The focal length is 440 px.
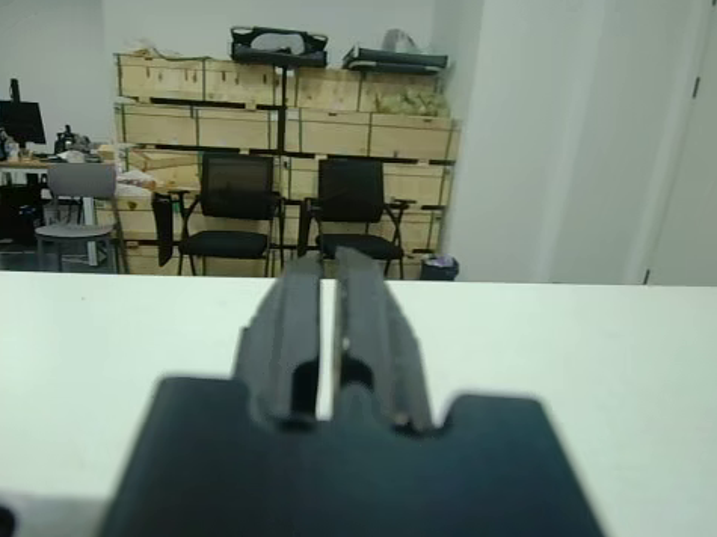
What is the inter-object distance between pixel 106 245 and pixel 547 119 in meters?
2.466

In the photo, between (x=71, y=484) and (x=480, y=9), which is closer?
(x=71, y=484)

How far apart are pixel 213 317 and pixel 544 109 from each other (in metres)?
2.492

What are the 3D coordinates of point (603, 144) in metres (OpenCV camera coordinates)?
(1.290, -0.654, 2.539)

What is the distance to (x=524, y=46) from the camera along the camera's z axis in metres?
2.465

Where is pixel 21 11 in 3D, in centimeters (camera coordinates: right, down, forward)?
(-264.2, -202.9, 341.1)

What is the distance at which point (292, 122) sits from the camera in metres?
2.716

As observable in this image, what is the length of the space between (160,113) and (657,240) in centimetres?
291.3

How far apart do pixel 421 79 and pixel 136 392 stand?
2809 mm

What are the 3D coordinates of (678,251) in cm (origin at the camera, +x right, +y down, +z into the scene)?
(163.9, -8.2, 244.1)

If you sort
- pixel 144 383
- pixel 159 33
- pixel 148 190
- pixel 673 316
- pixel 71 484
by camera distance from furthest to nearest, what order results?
1. pixel 159 33
2. pixel 148 190
3. pixel 673 316
4. pixel 144 383
5. pixel 71 484

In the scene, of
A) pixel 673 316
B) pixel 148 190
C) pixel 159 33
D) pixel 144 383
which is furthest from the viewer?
pixel 159 33

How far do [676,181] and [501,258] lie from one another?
920mm

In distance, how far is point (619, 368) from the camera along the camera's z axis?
45.1 centimetres

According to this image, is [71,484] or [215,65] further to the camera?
[215,65]

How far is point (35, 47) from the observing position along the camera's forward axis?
136.84 inches

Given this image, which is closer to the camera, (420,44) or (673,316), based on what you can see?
(673,316)

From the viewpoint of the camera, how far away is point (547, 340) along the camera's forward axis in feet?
1.676

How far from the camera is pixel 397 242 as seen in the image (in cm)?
274.6

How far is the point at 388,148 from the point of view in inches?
109.85

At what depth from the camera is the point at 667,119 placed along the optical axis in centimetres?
250.3

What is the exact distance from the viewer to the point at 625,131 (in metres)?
2.521

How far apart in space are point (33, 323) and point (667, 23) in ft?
9.849
